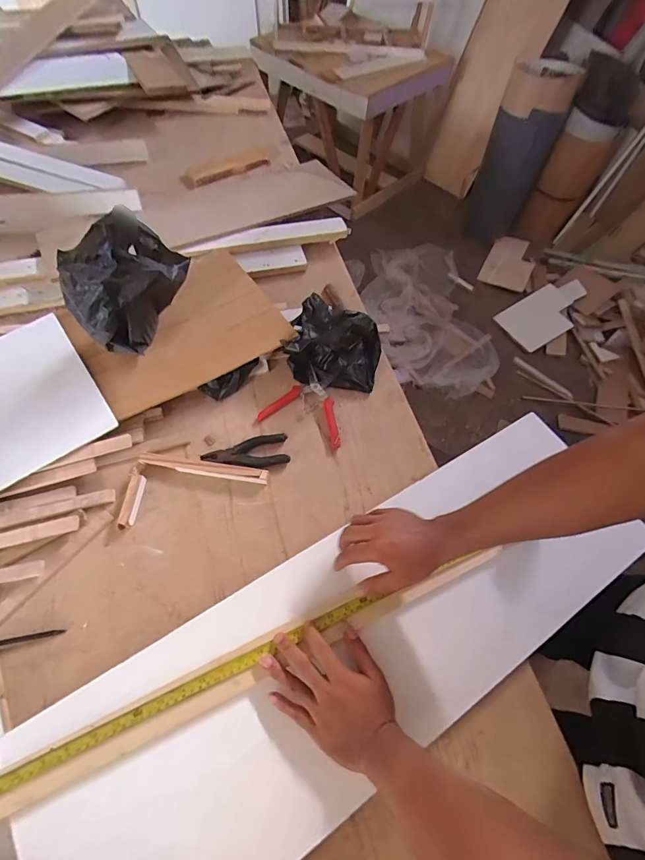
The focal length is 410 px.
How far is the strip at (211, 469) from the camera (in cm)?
68.0
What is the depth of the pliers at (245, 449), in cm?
70.4
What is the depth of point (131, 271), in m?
0.646
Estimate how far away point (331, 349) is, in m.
0.712
